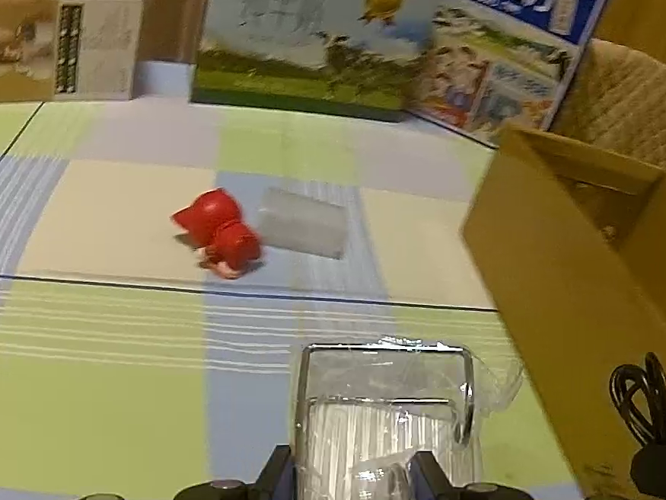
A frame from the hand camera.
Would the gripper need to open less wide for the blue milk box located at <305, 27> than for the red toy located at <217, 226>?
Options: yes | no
no
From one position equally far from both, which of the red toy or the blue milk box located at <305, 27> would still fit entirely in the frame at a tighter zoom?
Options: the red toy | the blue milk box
the red toy
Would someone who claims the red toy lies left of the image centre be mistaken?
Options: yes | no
no
